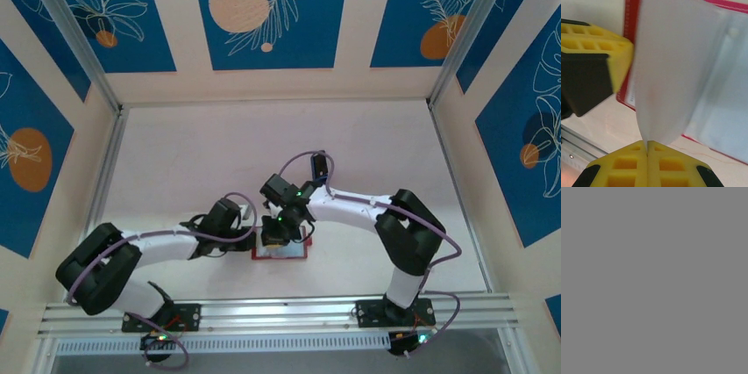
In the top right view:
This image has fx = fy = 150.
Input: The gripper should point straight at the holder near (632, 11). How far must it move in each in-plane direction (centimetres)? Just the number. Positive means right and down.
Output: (-1.3, -7.6)
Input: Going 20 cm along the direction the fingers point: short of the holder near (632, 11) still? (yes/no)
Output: no
